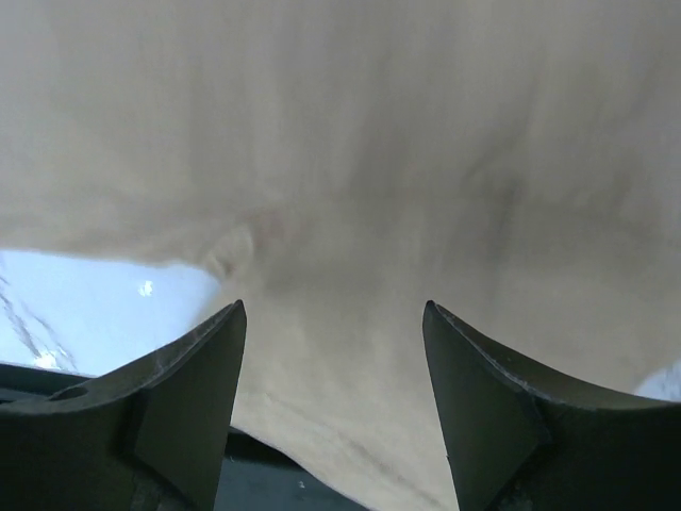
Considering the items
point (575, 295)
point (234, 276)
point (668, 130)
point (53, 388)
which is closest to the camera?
point (668, 130)

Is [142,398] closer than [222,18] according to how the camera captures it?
Yes

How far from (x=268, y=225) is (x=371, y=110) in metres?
0.060

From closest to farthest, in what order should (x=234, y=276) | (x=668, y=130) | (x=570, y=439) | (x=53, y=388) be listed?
(x=570, y=439) → (x=668, y=130) → (x=234, y=276) → (x=53, y=388)

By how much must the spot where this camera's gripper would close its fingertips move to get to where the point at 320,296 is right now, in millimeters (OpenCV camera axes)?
(-6, -4, 27)

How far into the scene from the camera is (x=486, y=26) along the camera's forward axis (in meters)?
0.135

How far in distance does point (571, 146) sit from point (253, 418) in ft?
0.586

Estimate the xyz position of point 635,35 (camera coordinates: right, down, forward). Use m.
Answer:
(0.093, -0.069, 0.128)

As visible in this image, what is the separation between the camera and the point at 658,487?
0.045 metres

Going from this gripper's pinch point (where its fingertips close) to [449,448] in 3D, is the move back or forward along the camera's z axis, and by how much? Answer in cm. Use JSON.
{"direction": "back", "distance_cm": 3.2}

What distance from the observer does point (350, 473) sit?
0.200 m

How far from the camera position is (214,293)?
0.604 ft

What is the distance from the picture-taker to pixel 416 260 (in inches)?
6.43

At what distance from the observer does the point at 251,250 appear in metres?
0.175

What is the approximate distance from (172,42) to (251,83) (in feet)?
0.111

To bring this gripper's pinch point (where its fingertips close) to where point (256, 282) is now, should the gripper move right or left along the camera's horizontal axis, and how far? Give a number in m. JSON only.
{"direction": "left", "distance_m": 0.033}

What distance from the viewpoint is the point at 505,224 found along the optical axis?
15.3 cm

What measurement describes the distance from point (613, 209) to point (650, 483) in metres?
0.124

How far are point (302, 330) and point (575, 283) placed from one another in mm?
110

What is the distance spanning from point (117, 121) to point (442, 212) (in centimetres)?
13.5

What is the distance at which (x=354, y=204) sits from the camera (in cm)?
16.1

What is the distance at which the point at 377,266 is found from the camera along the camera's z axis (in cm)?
16.7

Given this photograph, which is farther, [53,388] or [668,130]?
[53,388]

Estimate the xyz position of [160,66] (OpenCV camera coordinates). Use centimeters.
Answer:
(-6.8, -7.3, 15.8)

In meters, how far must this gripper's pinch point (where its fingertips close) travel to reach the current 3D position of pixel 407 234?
0.042

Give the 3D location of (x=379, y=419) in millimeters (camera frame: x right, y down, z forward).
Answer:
(19, 74, 189)

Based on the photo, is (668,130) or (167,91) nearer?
(668,130)
